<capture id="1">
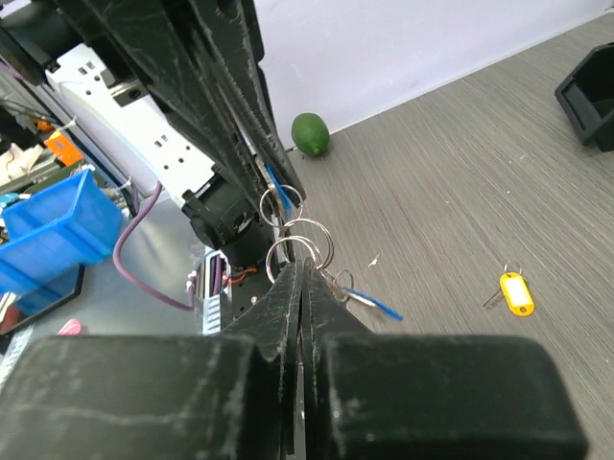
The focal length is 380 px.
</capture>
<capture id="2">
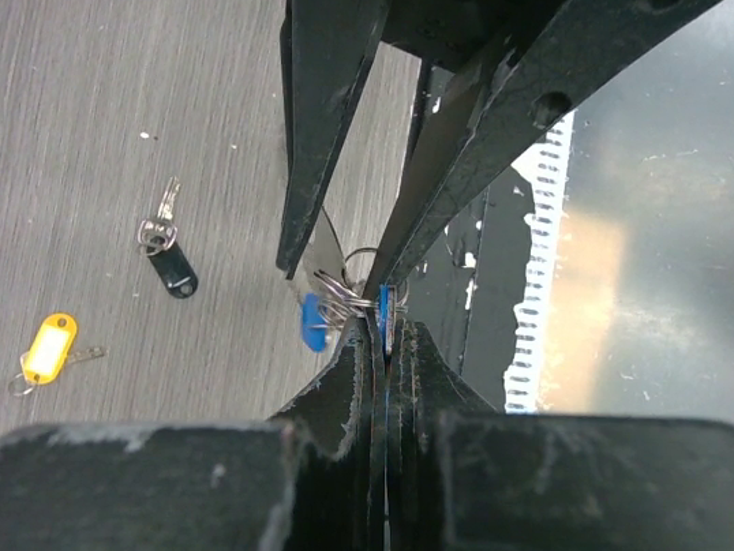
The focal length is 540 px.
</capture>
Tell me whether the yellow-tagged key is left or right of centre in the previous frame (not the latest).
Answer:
Right
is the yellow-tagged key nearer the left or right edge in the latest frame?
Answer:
Left
